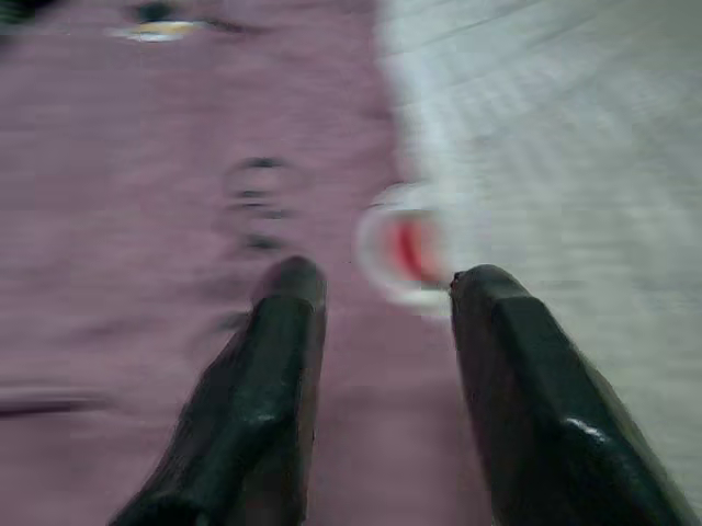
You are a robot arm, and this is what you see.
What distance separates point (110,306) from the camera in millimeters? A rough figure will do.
200 mm
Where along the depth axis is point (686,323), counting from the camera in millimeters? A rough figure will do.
234 mm
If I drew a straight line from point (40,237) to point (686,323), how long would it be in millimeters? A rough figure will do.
346 mm
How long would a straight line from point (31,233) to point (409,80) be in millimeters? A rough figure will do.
349 mm
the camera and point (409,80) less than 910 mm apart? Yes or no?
Yes
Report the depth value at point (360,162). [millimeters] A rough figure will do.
275 mm
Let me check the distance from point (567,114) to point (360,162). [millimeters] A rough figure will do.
238 mm
